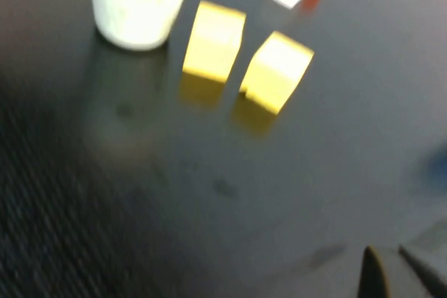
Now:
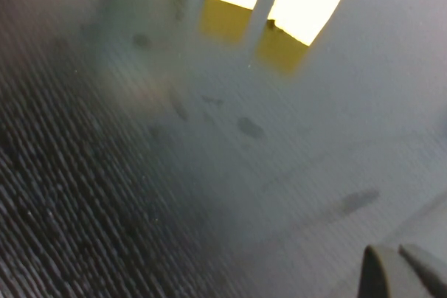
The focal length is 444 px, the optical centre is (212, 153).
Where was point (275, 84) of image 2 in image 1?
[246, 148]
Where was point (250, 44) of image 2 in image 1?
[223, 112]
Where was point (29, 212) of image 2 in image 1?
[16, 274]
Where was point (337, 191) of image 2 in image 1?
[305, 246]
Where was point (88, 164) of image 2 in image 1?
[72, 227]
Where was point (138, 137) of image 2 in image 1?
[119, 200]
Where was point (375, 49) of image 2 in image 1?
[338, 114]
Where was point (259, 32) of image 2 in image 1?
[231, 102]
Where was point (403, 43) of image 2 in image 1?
[363, 108]
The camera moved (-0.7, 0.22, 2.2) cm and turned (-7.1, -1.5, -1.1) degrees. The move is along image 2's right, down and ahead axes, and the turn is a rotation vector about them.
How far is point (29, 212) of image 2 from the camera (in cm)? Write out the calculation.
Same point in image 1: (16, 274)
Lens distortion: small
With the camera's turn undone = (16, 274) rotated by (7.1, 1.5, 1.1) degrees = (33, 212)
Disparity in x = 33 − 29 = 4 px, too small to triangulate
Depth ≈ 19.0 cm
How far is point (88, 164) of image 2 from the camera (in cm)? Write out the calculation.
Same point in image 1: (72, 227)
Lens distortion: small
With the camera's turn undone = (72, 227) rotated by (7.1, 1.5, 1.1) degrees = (85, 168)
Disparity in y = 168 − 164 = 4 px, too small to triangulate
Depth ≈ 21.2 cm
